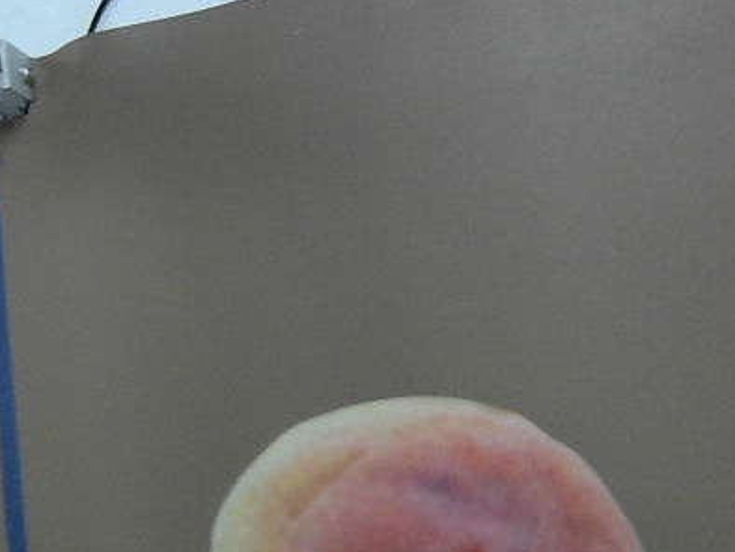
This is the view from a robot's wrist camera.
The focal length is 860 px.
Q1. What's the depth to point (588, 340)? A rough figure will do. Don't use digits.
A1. thirty-seven centimetres

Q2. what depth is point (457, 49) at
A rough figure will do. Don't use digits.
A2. forty centimetres

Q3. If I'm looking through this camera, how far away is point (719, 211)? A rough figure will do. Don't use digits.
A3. thirty-seven centimetres

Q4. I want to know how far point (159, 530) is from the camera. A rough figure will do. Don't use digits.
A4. forty centimetres

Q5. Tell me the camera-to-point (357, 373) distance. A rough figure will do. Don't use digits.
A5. thirty-nine centimetres

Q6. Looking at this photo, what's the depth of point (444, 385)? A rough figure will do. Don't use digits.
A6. thirty-eight centimetres

